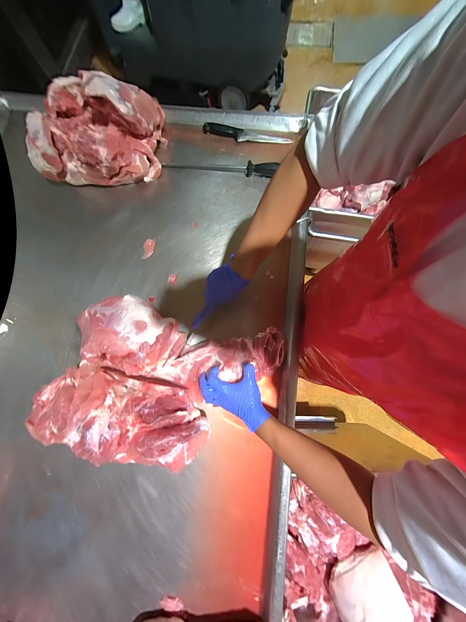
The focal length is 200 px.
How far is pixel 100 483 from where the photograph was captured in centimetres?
48.6

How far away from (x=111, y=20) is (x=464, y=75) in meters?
2.358

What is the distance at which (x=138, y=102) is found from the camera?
1.864 feet

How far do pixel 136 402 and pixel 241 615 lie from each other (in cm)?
53.5

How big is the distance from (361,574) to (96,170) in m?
1.611

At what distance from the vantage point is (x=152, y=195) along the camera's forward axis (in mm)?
657

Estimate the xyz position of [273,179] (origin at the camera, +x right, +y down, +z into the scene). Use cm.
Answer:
(6.6, -21.5, 32.4)

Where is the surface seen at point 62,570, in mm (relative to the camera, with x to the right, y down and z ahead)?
(-390, 594, 452)

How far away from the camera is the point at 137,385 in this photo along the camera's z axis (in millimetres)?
447

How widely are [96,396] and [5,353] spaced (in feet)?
1.237

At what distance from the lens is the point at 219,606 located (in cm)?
45.2

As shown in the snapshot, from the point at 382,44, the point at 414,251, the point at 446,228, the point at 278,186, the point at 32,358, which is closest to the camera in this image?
the point at 446,228

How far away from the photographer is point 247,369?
1.433ft

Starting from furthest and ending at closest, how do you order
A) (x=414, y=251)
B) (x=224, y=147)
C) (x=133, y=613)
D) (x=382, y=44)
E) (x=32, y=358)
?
(x=382, y=44) > (x=224, y=147) > (x=32, y=358) > (x=133, y=613) > (x=414, y=251)

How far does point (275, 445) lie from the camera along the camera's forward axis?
0.361 metres

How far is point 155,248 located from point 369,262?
1.859ft

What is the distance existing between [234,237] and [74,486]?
2.590 feet

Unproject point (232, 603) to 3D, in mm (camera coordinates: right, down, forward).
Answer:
(-2, 680, 459)

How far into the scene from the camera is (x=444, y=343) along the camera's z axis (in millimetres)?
161

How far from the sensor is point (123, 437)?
407 mm

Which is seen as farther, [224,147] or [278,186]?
[224,147]

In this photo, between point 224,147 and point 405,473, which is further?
point 224,147

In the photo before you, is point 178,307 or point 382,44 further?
point 382,44
